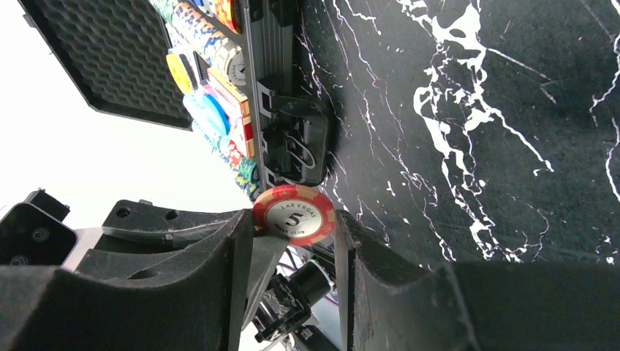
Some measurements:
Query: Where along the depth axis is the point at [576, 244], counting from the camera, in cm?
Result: 17.6
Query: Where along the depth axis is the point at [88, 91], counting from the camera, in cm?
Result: 55.0
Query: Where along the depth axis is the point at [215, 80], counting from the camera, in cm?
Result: 33.0
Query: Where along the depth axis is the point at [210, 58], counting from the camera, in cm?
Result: 28.6
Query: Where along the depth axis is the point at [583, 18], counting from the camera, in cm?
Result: 12.7
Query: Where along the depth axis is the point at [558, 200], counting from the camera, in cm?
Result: 17.2
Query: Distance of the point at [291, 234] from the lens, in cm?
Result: 15.1
